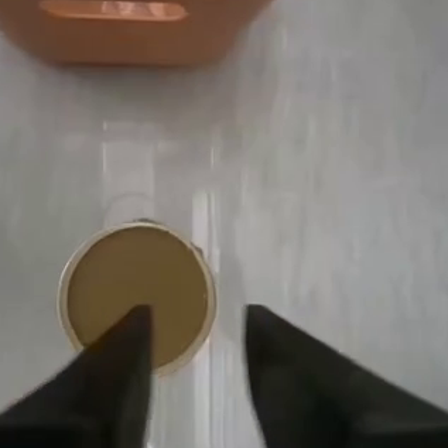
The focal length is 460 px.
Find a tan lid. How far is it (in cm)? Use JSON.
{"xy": [137, 266], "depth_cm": 16.6}
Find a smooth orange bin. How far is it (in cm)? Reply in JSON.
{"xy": [147, 27], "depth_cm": 21.1}
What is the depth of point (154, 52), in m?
0.25
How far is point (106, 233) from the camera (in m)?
0.17
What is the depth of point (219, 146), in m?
0.28
